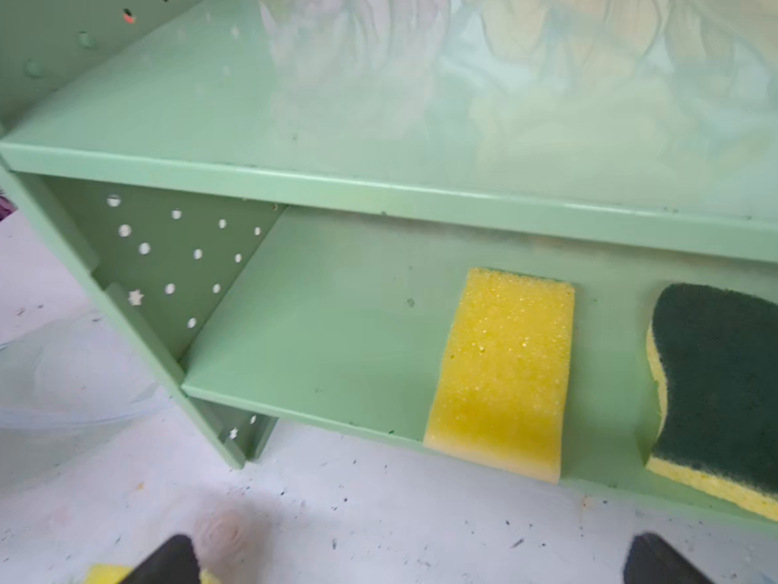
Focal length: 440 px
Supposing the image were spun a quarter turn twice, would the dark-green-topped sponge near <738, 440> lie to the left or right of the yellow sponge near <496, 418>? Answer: Left
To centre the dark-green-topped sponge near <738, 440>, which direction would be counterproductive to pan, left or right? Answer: Left
